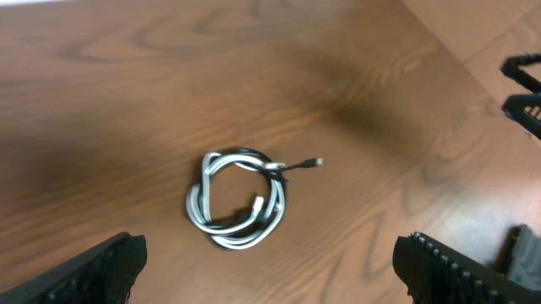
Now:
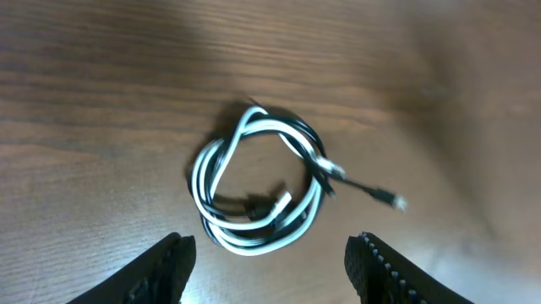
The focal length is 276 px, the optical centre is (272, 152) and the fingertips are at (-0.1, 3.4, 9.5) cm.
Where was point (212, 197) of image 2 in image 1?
[209, 220]
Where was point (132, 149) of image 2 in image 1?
[144, 215]
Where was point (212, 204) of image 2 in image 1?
[209, 224]
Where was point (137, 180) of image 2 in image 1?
[156, 232]
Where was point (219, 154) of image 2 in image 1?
[199, 193]
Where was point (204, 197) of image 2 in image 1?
[201, 221]
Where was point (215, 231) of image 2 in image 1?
[219, 241]
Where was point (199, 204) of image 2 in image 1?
[200, 226]
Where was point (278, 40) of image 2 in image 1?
[207, 109]
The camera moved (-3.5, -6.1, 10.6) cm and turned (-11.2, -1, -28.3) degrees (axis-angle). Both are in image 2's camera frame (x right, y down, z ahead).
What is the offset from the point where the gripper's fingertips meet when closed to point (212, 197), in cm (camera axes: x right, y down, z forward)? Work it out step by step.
Same point in image 1: (209, 220)
Lens distortion: small
Corrected for the turn = (209, 220) rotated by (11.2, 1, 28.3) degrees = (204, 131)
Shift in y = 131 - 197 = -66 px
Pixels from centre = 131 - 152 = -21 px
Depth = (focal length * move down - pixels from centre * move ahead) / shift = (276 * (-6.1) - (-21) * 10.6) / (-66) = (-1683.6 - (-222.6)) / (-66) = -1461 / (-66) = 22.1 cm
Right of the camera = (x - centre x) * depth / focal length = (212 - 272) * 22.1 / 276 = -4.8 cm
Down from the camera = (y - centre y) * depth / focal length = (197 - 152) * 22.1 / 276 = 3.6 cm
From the fingertips = (right, down, depth) - fingertips = (-4.8, 3.6, 22.1) - (-0.1, 3.4, 9.5) = (-4.7, 0.2, 12.6) cm
Between the fingers? no
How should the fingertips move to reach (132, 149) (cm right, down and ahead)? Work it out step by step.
Same point in image 1: (144, 215)
Lens distortion: small
Corrected for the turn = (144, 215) rotated by (11.2, 1, 28.3) degrees = (149, 96)
Shift in y = 96 - 149 = -53 px
Pixels from centre = 96 - 152 = -56 px
Depth = (focal length * move down - pixels from centre * move ahead) / shift = (276 * (-6.1) - (-56) * 10.6) / (-53) = (-1683.6 - (-593.6)) / (-53) = -1090 / (-53) = 20.6 cm
Right of the camera ~ -10.6 cm
Down from the camera ~ -0.2 cm
From the fingertips = (right, down, depth) - fingertips = (-10.6, -0.2, 20.6) - (-0.1, 3.4, 9.5) = (-10.5, -3.6, 11.1) cm
Between the fingers? no
